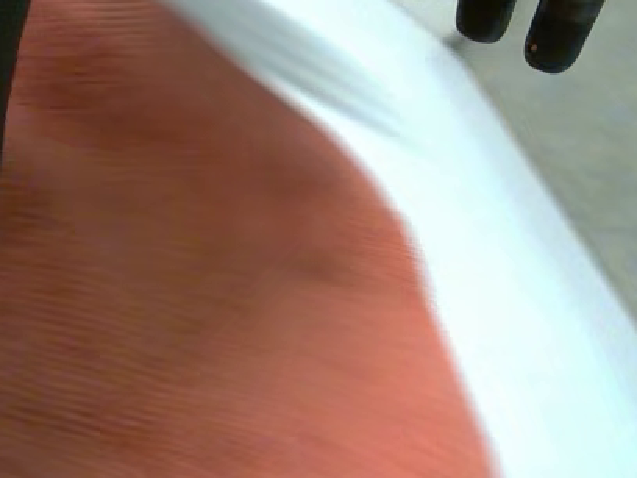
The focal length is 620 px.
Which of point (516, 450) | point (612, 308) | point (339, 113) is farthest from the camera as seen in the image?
point (612, 308)

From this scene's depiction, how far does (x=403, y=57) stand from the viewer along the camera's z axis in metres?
0.64

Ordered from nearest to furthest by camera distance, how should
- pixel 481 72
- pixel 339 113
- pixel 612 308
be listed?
pixel 339 113 < pixel 612 308 < pixel 481 72

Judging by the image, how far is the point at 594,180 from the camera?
0.69 metres

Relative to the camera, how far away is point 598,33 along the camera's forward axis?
2.398 feet

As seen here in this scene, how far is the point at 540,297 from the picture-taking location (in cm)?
46.6

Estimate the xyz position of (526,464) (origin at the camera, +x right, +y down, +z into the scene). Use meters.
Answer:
(0.097, 0.105, 0.296)

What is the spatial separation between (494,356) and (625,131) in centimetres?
45.1

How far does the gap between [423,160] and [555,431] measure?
219 mm

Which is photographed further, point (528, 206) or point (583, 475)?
point (528, 206)

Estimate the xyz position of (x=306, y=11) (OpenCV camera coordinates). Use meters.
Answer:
(-0.010, -0.191, 0.506)

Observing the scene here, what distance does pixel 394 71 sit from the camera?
22.74 inches

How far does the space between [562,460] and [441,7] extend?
2.133ft

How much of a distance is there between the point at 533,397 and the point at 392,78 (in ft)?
1.05

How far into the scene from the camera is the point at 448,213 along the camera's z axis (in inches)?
17.33

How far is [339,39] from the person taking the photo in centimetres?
51.9

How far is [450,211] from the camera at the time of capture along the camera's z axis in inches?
17.52

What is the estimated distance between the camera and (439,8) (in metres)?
0.82

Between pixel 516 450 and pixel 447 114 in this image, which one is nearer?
pixel 516 450

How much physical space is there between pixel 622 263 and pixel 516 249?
22.2 centimetres

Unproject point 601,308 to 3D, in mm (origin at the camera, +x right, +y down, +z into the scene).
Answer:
(258, 63, 573)

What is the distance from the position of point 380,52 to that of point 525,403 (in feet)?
1.23
